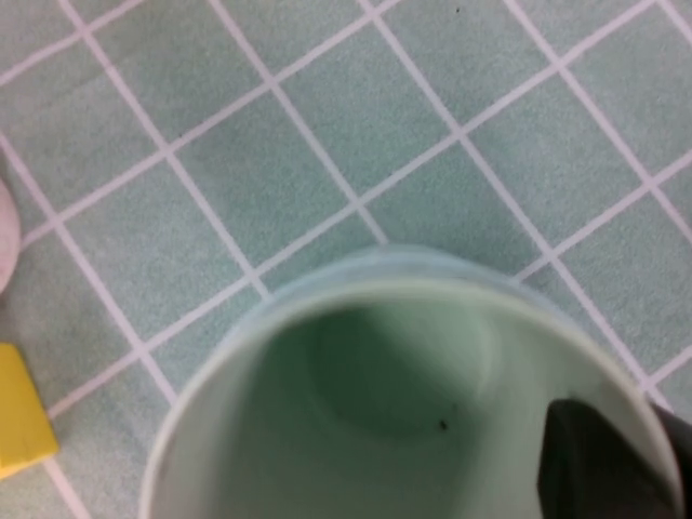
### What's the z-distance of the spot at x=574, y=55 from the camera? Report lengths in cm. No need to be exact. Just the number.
22

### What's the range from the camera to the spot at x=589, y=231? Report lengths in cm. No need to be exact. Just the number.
21

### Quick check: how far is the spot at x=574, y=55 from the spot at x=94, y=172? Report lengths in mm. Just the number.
160

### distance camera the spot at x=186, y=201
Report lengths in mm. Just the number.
207

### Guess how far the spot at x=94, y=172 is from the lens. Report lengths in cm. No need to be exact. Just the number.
21

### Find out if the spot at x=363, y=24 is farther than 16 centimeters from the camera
yes

